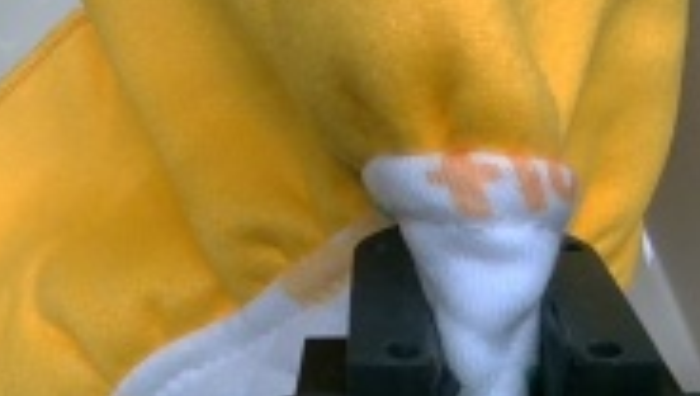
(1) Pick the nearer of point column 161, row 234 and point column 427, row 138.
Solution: point column 427, row 138
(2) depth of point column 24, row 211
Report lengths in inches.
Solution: 6.4
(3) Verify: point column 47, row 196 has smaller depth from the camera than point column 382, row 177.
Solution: nope
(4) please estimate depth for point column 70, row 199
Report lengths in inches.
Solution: 6.2
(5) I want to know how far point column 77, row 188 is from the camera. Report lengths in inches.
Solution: 6.2
